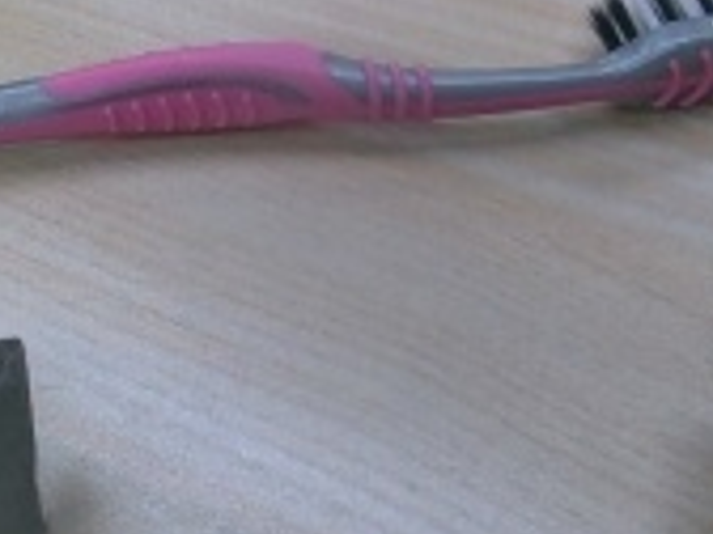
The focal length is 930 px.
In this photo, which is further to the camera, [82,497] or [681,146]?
[681,146]

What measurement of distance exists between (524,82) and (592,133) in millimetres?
14

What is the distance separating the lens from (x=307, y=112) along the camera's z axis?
0.412 feet

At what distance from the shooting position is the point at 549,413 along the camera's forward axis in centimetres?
11.0

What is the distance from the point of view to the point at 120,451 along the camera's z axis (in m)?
0.105

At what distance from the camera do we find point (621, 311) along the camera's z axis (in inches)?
4.62

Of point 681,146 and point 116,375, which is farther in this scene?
point 681,146

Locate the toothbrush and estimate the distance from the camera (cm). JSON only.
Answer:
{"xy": [116, 95], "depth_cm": 12.2}

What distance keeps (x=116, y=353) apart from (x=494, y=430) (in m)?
0.047

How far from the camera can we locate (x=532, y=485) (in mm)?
105

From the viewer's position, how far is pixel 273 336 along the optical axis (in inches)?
4.48

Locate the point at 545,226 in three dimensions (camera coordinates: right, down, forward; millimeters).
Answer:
(25, -5, 124)

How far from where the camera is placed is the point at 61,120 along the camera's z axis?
12.2 cm

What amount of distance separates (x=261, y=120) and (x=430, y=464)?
0.052 m

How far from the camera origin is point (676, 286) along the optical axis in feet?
0.392

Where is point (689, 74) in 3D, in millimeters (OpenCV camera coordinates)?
(45, -26, 128)

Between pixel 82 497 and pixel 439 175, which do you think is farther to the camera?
pixel 439 175

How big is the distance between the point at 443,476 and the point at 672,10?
74 mm
